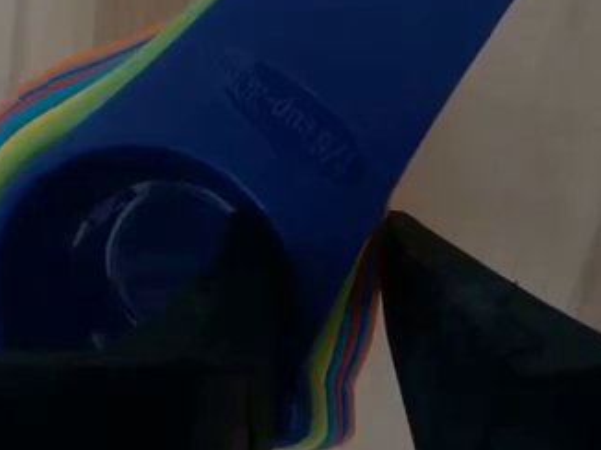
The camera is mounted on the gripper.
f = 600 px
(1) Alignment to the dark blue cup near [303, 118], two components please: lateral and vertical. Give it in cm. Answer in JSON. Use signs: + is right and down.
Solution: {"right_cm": -0.8, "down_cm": -3.1}
